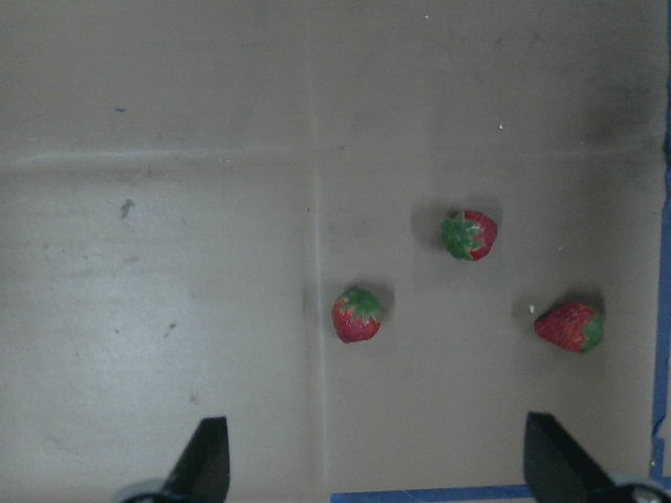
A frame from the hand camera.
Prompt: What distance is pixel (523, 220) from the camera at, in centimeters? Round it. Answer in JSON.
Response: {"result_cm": 32}

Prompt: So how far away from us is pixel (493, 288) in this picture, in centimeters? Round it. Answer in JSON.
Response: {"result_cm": 33}

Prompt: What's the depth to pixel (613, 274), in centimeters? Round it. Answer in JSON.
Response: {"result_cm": 33}

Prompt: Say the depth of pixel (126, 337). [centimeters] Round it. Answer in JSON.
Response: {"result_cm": 32}

